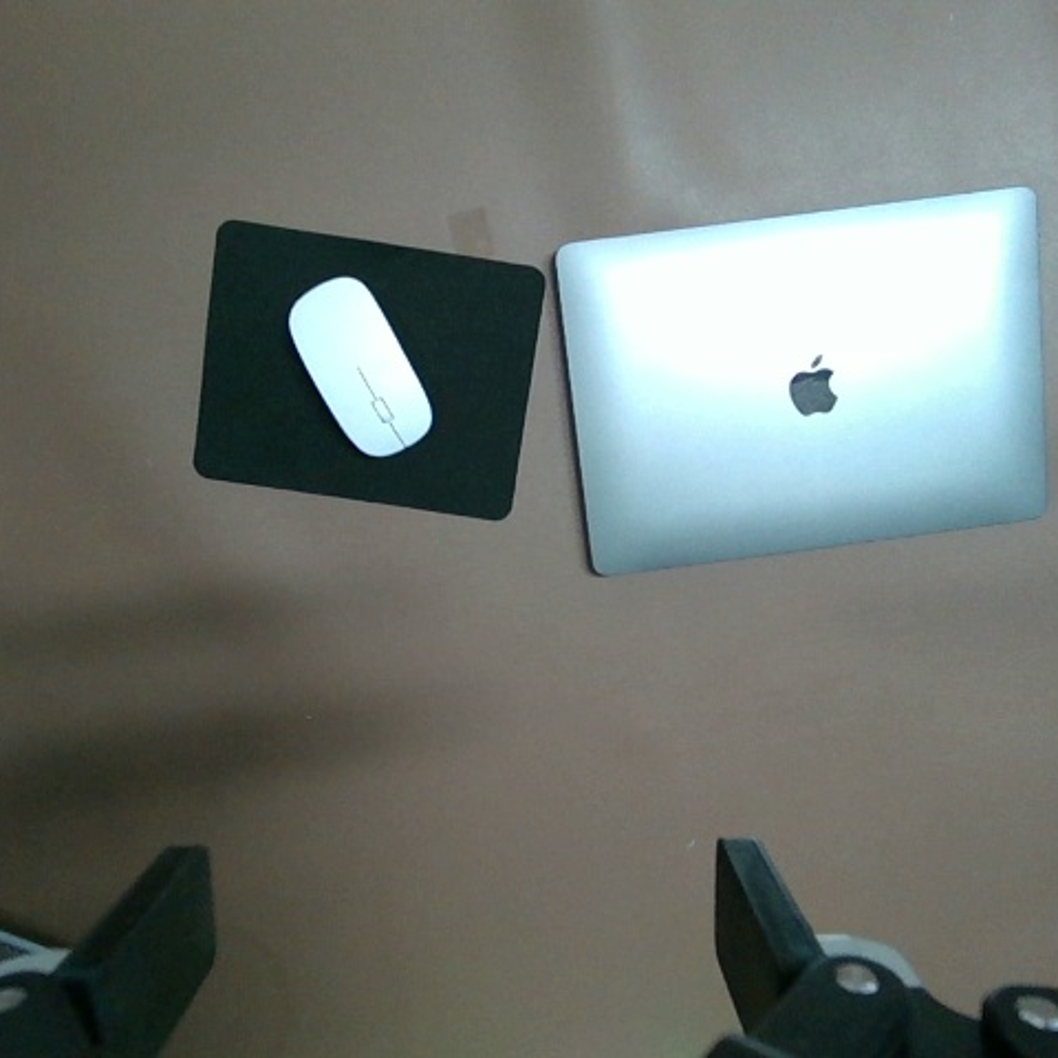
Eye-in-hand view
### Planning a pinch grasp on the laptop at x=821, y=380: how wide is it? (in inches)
8.2 inches

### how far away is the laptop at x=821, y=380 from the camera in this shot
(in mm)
540 millimetres

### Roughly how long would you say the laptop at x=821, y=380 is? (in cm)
30.0 centimetres

